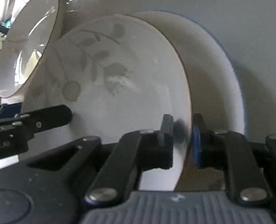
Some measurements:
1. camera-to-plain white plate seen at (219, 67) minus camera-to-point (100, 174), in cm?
Depth difference is 6 centimeters.
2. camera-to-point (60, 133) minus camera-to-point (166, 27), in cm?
Depth difference is 5 centimeters.
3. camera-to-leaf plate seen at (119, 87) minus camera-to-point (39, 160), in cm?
Depth difference is 12 centimeters.
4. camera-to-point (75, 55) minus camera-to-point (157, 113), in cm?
Depth difference is 4 centimeters.
